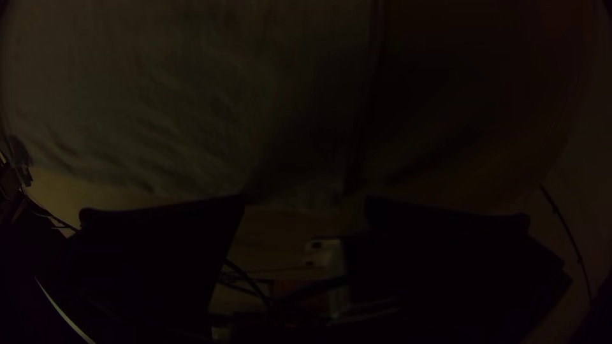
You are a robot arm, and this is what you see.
The picture puts the surface at (x=345, y=19) at a depth of 6.7 centimeters.
In camera coordinates, the surface at (x=429, y=158) has a depth of 11.0 centimeters.
The surface at (x=411, y=86) has a depth from the camera of 8.4 centimeters.
Between the surface at (x=275, y=195) and the surface at (x=224, y=90), the lens is nearest to the surface at (x=224, y=90).
Between the surface at (x=429, y=158) and the surface at (x=257, y=204), the distance is 10.4 centimeters.
